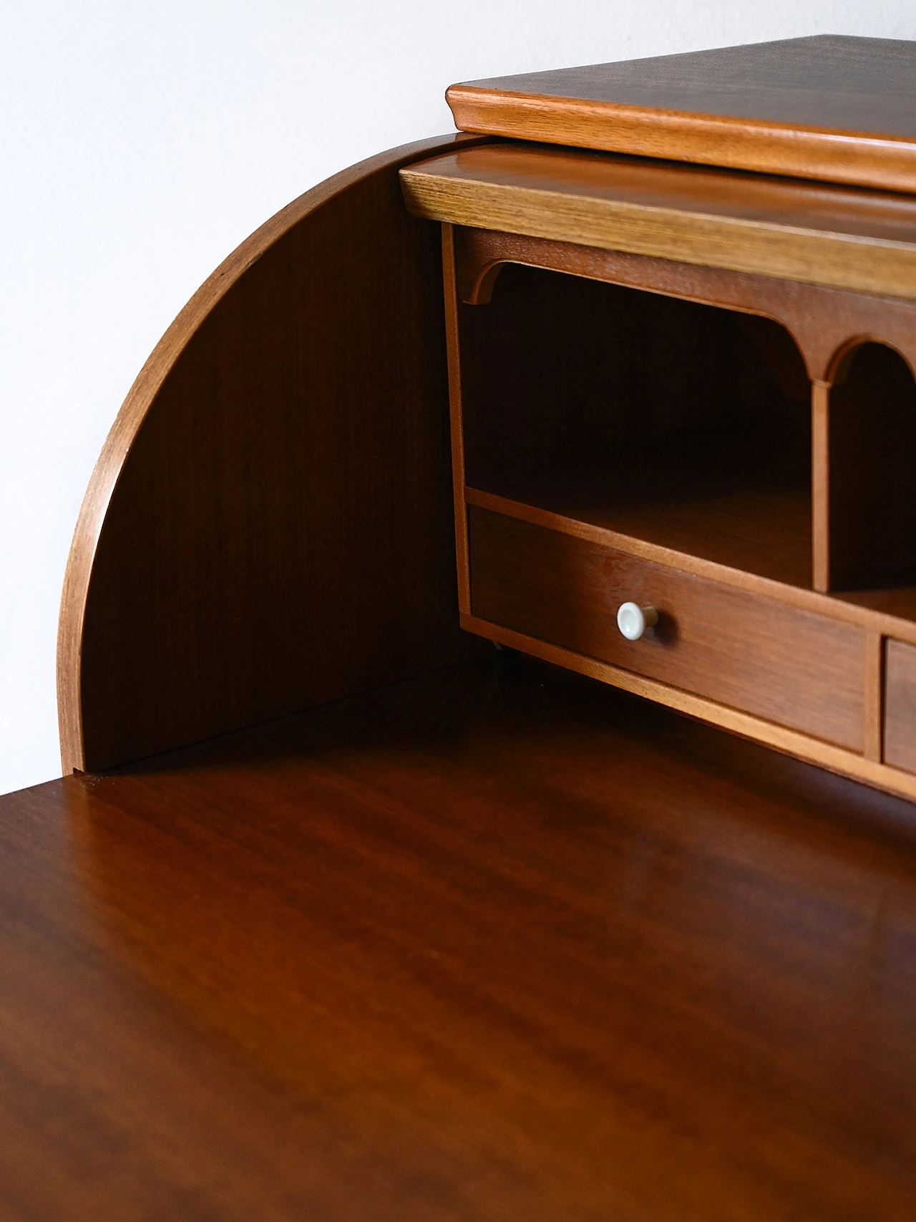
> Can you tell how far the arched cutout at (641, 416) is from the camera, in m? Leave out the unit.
1.33
